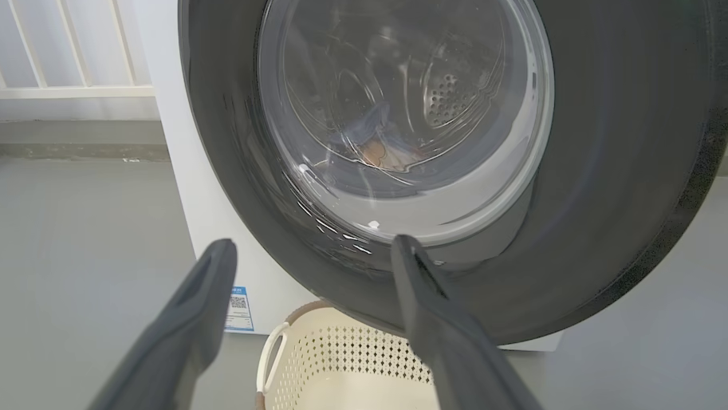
If you measured straight from pixel (198,22) to pixel (690,250) with a ruler, what would you get? Round it.
About 1.07 metres

If you measured straight from pixel (407,40) to pixel (261,135) with a ruler, what would you get? Round it.
About 0.20 metres

If you measured straight from pixel (42,297) to pixel (254,262) with a ruler, what would you get? Round it.
About 0.50 metres

From where this photo was taken, how far away is pixel (42,297)? Round it.
About 0.71 metres

From the camera, how far is pixel (261,135)? Round it.
About 0.45 metres

Which lies at the greater depth: pixel (129,175) or pixel (407,40)?
Pixel (129,175)

